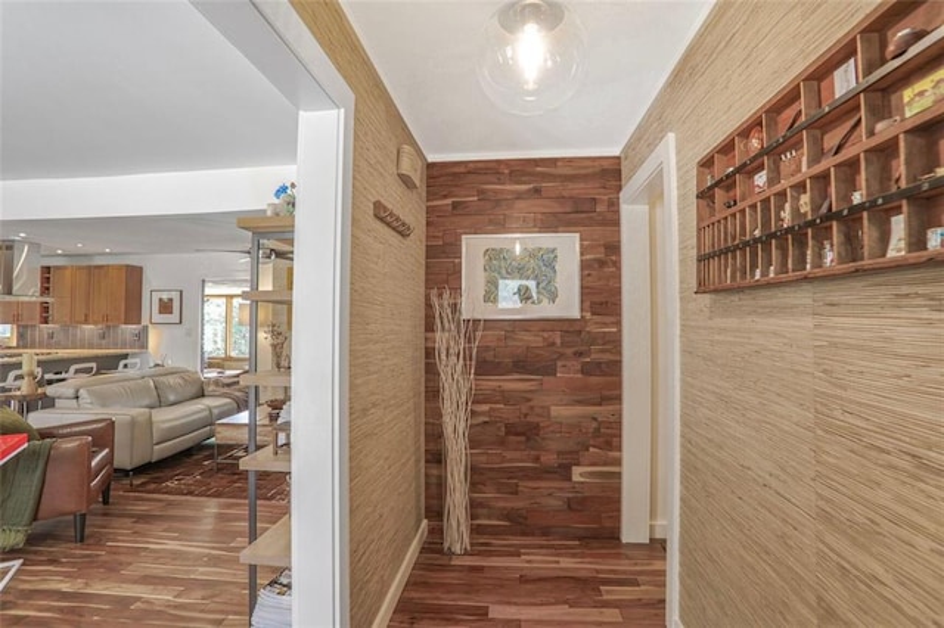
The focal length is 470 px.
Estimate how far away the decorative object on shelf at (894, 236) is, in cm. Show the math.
Edges: (895, 215), (895, 256)
True span ≈ 7.5 cm
Apparent span = 256 − 215 = 41 px
Depth = focal length × true span ÷ apparent span = 470 × 7.5 ÷ 41 = 86.0 cm
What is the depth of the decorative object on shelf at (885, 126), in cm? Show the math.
Edges: (873, 130), (899, 117)
True span ≈ 5.4 cm
Apparent span = √((899 − 873)² + (130 − 117)²) = 29 px
Depth = focal length × true span ÷ apparent span = 470 × 5.4 ÷ 29 = 87.5 cm
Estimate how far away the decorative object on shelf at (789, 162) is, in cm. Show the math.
Edges: (791, 149), (791, 177)
True span ≈ 7.1 cm
Apparent span = 177 − 149 = 28 px
Depth = focal length × true span ÷ apparent span = 470 × 7.1 ÷ 28 = 119.2 cm
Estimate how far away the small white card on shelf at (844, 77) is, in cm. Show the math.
Edges: (853, 57), (835, 98)
True span ≈ 9.5 cm
Apparent span = √((853 − 835)² + (98 − 57)²) = 45 px
Depth = focal length × true span ÷ apparent span = 470 × 9.5 ÷ 45 = 99.2 cm
